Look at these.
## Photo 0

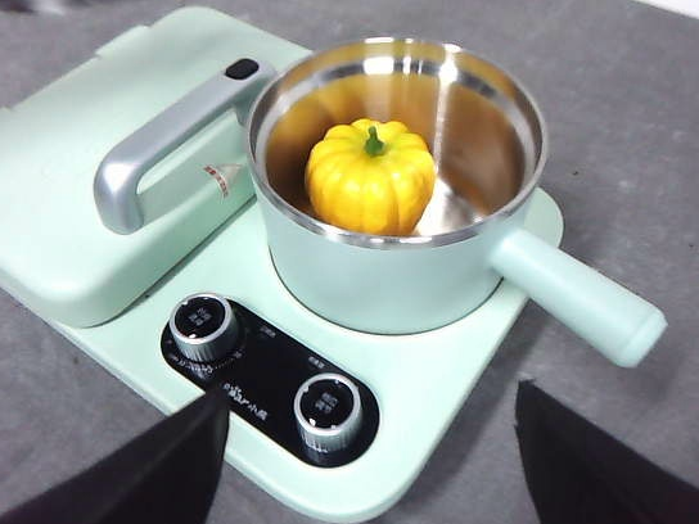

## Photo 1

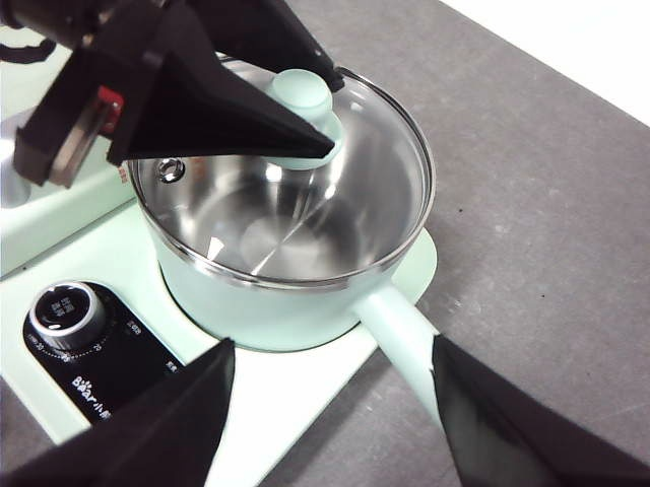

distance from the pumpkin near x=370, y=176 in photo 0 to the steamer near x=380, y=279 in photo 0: 0.076 meters
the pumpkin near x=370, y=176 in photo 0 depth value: 0.334 meters
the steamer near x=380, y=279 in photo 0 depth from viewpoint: 0.284 meters
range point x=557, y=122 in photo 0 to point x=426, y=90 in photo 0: 0.218 meters
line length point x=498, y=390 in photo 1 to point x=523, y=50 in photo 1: 0.624 meters
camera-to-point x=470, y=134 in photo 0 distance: 0.346 meters
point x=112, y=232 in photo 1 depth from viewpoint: 0.296 meters
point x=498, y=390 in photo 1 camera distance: 0.090 meters
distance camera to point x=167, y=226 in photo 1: 0.226 meters
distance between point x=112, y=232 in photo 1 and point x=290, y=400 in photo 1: 0.156 meters
